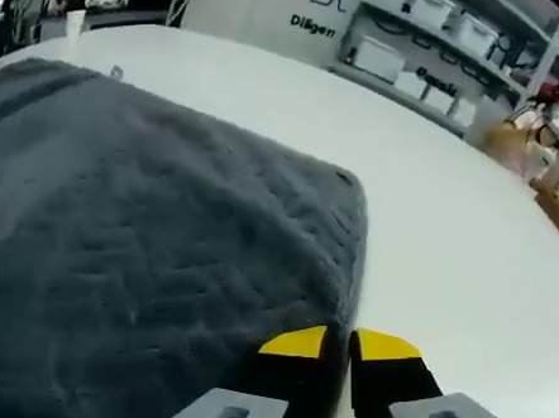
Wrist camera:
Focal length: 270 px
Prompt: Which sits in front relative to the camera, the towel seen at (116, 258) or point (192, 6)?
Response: the towel seen at (116, 258)

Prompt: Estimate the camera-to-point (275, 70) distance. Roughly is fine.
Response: 55 cm

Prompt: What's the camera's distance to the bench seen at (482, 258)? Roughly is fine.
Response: 21 cm

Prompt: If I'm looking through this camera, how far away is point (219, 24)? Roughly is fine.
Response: 222 cm

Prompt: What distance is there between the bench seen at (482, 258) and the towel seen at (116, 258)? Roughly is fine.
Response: 30 cm

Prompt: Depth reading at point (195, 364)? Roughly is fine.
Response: 9 cm

